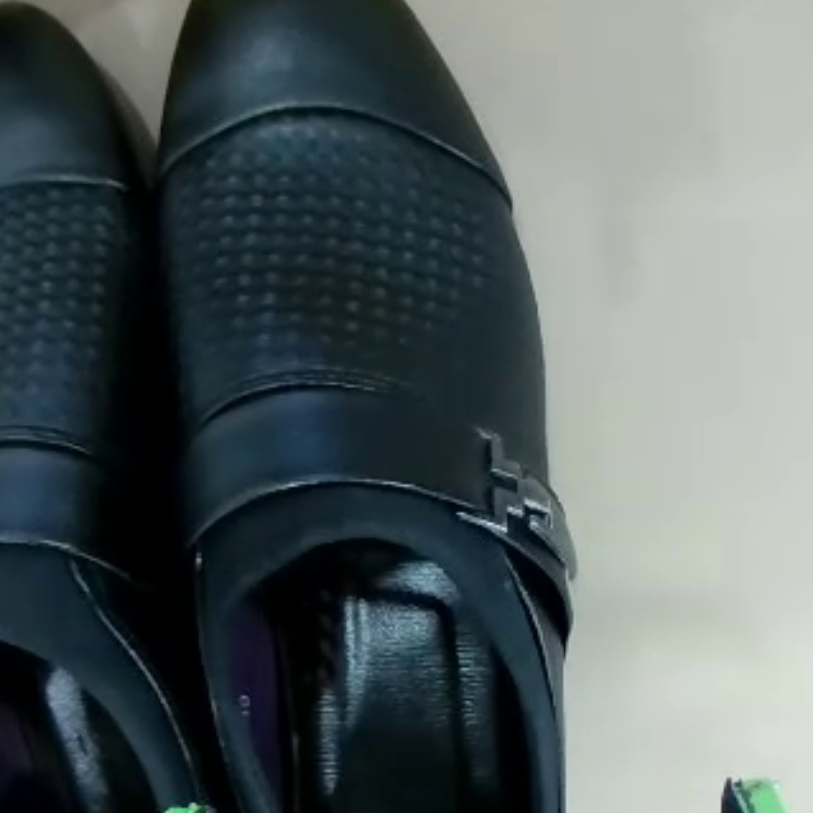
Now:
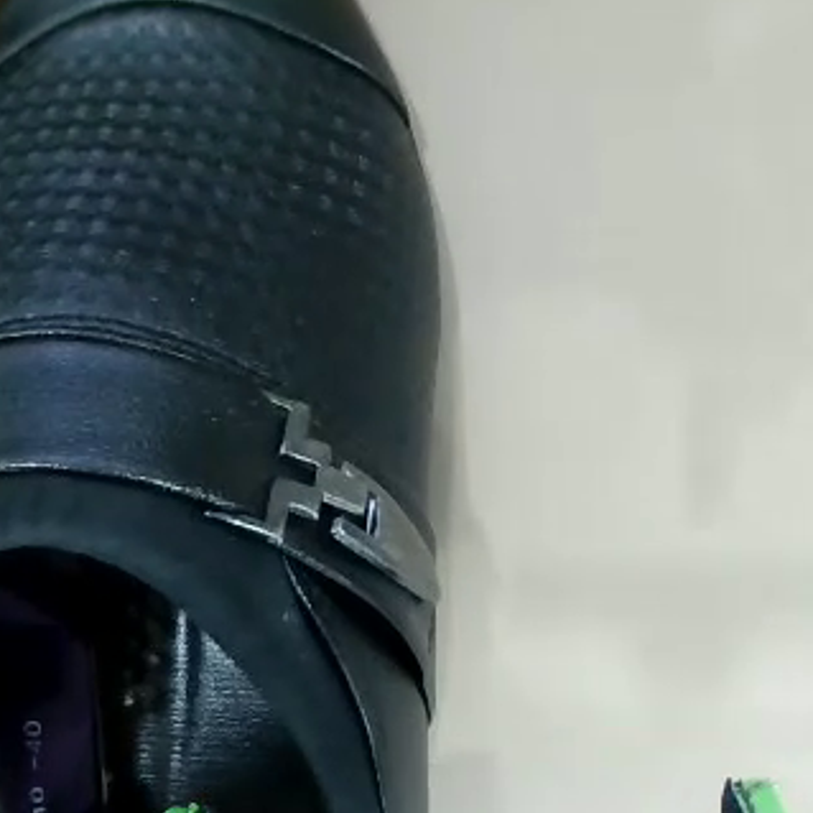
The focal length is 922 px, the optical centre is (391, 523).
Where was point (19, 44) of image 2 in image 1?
[204, 135]
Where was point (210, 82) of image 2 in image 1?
[382, 182]
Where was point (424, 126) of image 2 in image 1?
[511, 209]
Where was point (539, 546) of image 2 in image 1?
[609, 541]
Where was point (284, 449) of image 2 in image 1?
[493, 467]
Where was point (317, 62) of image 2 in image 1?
[456, 166]
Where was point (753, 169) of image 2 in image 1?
[763, 243]
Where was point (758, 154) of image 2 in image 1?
[766, 231]
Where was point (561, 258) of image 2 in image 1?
[621, 316]
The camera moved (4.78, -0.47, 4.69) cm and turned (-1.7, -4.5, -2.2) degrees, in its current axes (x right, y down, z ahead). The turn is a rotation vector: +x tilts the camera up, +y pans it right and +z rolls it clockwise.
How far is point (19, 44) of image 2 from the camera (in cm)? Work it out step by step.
Same point in image 1: (204, 135)
Lens distortion: too large to triangulate
Depth by eye: about 15.2 cm
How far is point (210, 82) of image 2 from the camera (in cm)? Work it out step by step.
Same point in image 1: (382, 182)
Lens distortion: too large to triangulate
Depth by eye: about 14.5 cm
